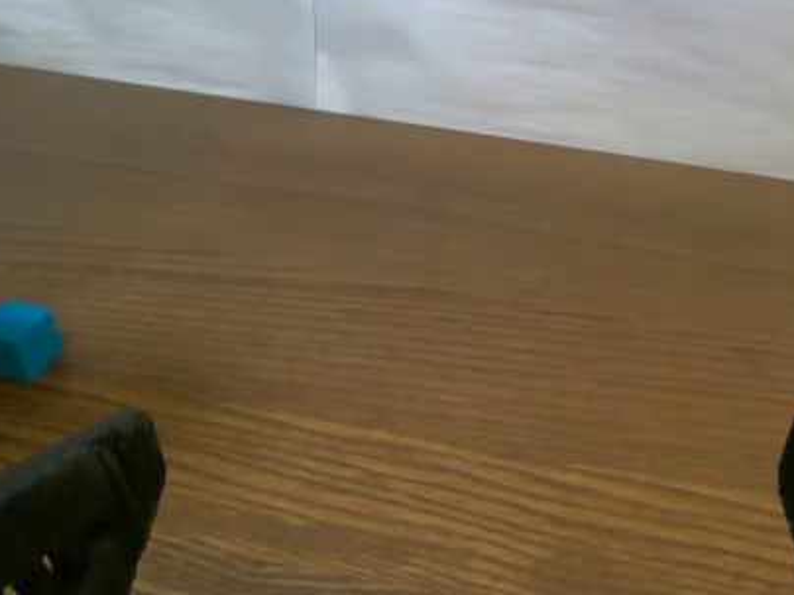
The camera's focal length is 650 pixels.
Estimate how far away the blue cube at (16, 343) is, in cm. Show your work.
Real span ≈ 4.0 cm
Opposite edges: (16, 301), (16, 379)
Span in pixels = 379 − 301 = 78 px
Distance from the camera = focal length × real span ÷ span in pixels = 650 × 4.0 ÷ 78 = 33.3 cm
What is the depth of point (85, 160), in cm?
51.8
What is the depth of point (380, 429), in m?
0.32
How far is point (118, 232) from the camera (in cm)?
43.6
